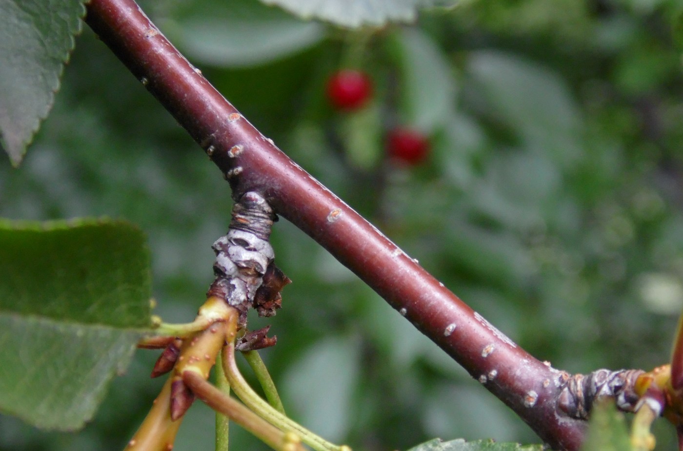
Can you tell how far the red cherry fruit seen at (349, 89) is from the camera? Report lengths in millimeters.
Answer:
398 mm.
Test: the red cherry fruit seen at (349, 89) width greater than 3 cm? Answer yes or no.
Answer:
No.
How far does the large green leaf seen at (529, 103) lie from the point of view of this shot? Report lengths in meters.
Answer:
0.384 m.
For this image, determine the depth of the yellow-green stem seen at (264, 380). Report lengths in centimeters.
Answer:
20.7 cm.
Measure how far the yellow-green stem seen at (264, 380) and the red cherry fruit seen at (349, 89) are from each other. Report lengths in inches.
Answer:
8.2 in.
